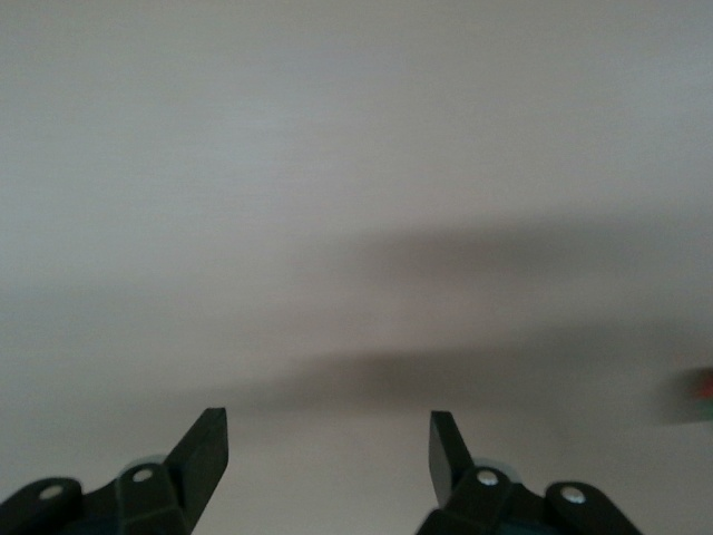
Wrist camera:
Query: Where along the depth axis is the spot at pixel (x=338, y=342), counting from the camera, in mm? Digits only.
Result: 244
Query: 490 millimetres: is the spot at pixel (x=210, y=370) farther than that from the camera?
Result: nope
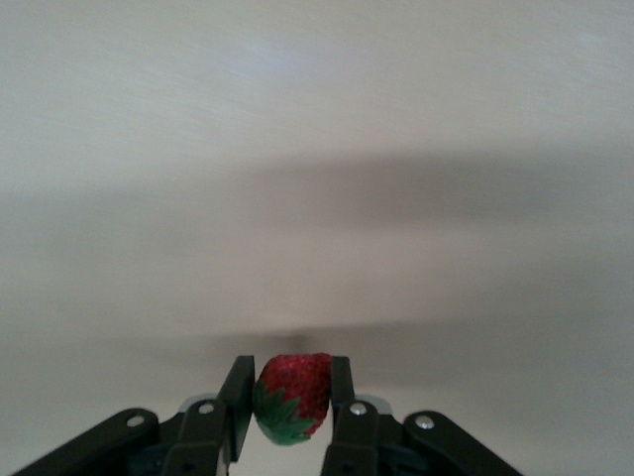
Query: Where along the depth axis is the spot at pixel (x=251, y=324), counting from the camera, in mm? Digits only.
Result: 186
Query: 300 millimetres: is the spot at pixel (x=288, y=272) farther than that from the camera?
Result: nope
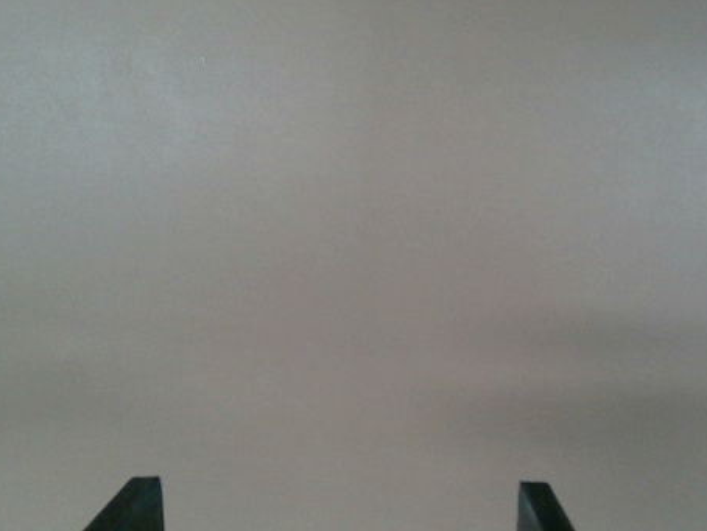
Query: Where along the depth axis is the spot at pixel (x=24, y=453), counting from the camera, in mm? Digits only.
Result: 607
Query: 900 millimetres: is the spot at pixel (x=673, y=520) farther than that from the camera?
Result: nope
